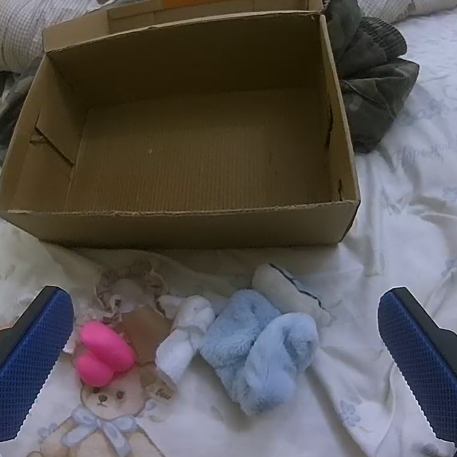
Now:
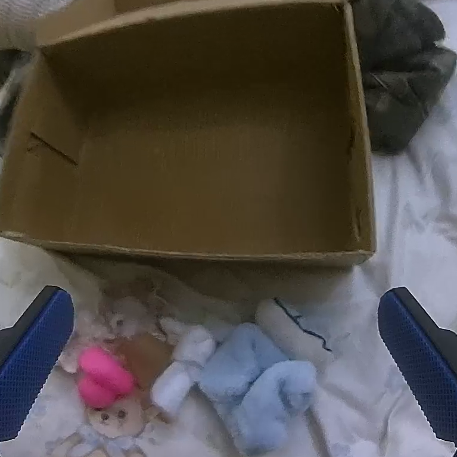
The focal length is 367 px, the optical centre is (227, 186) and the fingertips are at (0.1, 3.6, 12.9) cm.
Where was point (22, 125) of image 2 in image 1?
[28, 118]
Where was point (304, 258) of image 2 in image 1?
[294, 216]
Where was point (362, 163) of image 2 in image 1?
[341, 137]
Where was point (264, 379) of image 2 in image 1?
[268, 331]
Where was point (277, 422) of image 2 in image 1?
[285, 371]
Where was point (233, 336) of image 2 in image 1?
[232, 302]
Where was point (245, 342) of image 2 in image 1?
[245, 304]
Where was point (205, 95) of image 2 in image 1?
[193, 101]
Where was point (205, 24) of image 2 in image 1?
[199, 33]
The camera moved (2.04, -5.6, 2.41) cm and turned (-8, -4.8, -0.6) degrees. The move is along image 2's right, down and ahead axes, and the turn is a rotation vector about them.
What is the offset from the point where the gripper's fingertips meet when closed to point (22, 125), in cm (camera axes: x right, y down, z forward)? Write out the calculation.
Same point in image 1: (28, 118)
Lens distortion: large, but it mostly cancels out here
Corrected for the turn = (28, 118) rotated by (8, 4.8, 0.6) degrees = (61, 65)
Disparity in y = 65 − 125 = -60 px
Pixels from centre = 65 − 186 = -121 px
Depth = (focal length × move down − pixels from centre × move ahead) / disparity = (367 × (-5.6) − (-121) × 2.41) / (-60) = (-2055.2 − (-291.61)) / (-60) = -1763.59 / (-60) = 29.4 cm
Right of the camera ≈ -18.6 cm
Down from the camera ≈ -5.6 cm
Offset = (right, down, depth) − fingertips = (-18.6, -5.6, 29.4) − (0.1, 3.6, 12.9) = (-18.7, -9.2, 16.5) cm
If I closed now, would that point be between the fingertips? no
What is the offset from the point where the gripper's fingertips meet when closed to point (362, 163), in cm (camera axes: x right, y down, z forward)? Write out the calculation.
Same point in image 1: (341, 137)
Lens distortion: small
Corrected for the turn = (341, 137) rotated by (8, 4.8, 0.6) degrees = (381, 83)
Disparity in y = 83 − 163 = -80 px
Pixels from centre = 83 − 186 = -103 px
Depth = (focal length × move down − pixels from centre × move ahead) / disparity = (367 × (-5.6) − (-103) × 2.41) / (-80) = (-2055.2 − (-248.23)) / (-80) = -1806.97 / (-80) = 22.6 cm
Right of the camera ≈ 8.7 cm
Down from the camera ≈ -1.5 cm
Offset = (right, down, depth) − fingertips = (8.7, -1.5, 22.6) − (0.1, 3.6, 12.9) = (8.6, -5.1, 9.7) cm
If I closed now, would that point be between the fingertips? no
